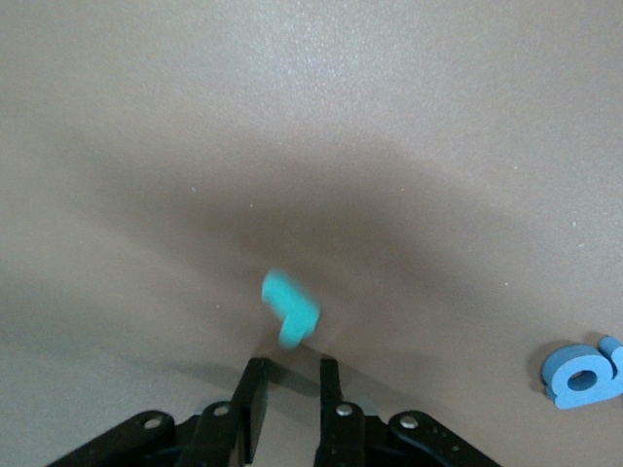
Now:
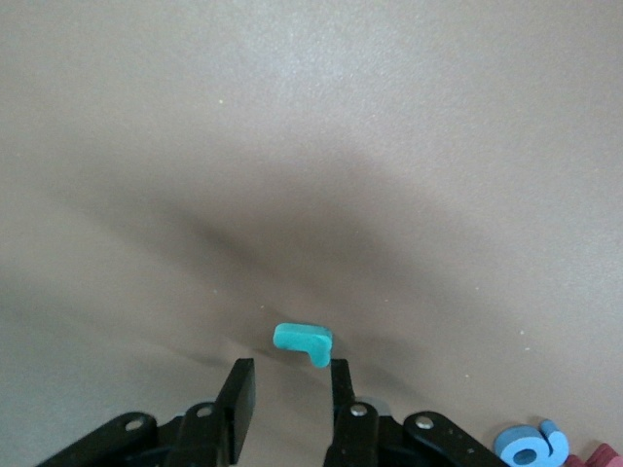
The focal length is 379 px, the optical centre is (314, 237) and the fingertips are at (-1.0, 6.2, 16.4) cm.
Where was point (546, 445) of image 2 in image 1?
[609, 364]
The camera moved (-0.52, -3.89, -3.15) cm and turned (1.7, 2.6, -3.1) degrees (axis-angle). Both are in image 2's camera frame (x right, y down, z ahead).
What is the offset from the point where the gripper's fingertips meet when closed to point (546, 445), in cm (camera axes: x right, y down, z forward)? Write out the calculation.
Same point in image 1: (609, 364)
Lens distortion: small
Corrected for the turn = (609, 364) rotated by (-1.7, -2.6, 3.1) degrees = (578, 387)
Disparity in y = 387 - 445 = -58 px
Pixels from centre = 387 - 237 = 150 px
Depth = (focal length * move down - pixels from centre * move ahead) / disparity = (379 * (-3.89) - 150 * (-3.15)) / (-58) = (-1474.31 - (-472.5)) / (-58) = -1001.81 / (-58) = 17.3 cm
Right of the camera: about 10.8 cm
Down from the camera: about 9.6 cm
From the fingertips = (right, down, depth) - fingertips = (10.8, 9.6, 17.3) - (-1.0, 6.2, 16.4) = (11.8, 3.4, 0.9) cm
Between the fingers? no
